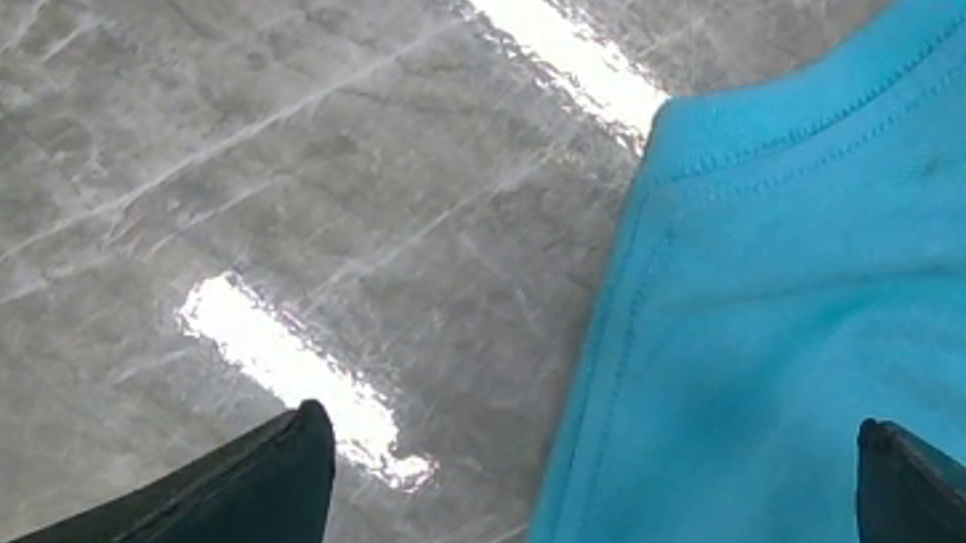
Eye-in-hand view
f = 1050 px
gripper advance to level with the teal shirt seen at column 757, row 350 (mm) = 64
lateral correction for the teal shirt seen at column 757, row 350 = right
